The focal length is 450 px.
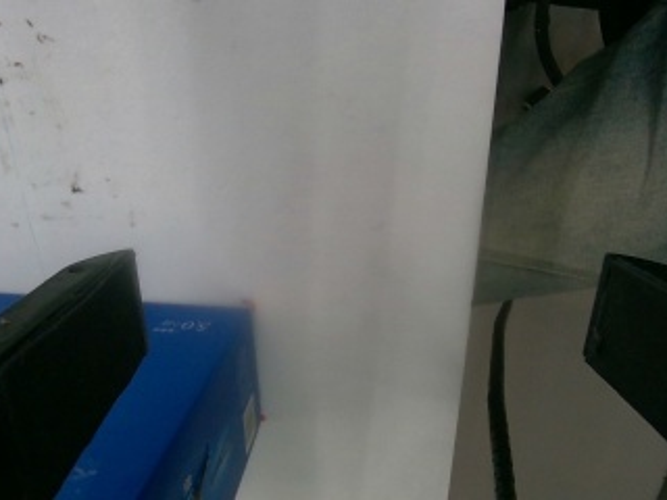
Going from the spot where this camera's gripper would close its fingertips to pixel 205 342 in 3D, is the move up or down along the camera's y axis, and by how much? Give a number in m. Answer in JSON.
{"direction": "down", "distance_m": 0.047}

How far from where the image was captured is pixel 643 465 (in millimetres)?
1113

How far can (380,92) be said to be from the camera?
25.0 cm

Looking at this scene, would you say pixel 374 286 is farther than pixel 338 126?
Yes

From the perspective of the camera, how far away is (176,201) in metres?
0.284

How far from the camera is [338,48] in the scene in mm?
244

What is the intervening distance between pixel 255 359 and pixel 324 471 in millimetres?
114

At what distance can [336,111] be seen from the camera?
0.838 feet

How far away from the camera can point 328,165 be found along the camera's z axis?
266mm

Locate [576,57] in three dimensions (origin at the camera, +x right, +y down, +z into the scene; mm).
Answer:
(412, -328, 777)

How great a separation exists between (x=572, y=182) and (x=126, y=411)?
0.347 meters

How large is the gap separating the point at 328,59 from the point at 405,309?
0.158 m

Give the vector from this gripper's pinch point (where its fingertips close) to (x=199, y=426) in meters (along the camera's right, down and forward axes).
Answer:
(-0.072, 0.079, 0.106)

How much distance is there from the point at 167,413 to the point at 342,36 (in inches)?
8.31

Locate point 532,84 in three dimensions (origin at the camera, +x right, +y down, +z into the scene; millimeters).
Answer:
(355, -296, 817)

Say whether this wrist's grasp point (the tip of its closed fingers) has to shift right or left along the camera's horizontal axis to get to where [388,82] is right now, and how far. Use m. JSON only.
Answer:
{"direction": "right", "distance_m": 0.024}

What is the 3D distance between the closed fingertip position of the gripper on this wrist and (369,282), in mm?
177

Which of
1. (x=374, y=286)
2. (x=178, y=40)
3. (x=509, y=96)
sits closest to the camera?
(x=178, y=40)

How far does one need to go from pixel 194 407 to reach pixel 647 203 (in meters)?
0.348

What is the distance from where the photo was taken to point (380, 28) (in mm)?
239

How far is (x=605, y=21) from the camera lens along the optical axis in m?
0.444

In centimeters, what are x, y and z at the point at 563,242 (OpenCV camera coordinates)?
(18.3, -0.6, 36.5)

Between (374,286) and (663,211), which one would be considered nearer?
(374,286)

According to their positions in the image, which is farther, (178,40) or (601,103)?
(601,103)

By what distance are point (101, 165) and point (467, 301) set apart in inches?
9.73

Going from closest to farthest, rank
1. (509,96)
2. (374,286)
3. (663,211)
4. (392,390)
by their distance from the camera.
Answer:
(374,286)
(392,390)
(663,211)
(509,96)

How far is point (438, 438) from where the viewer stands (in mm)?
328
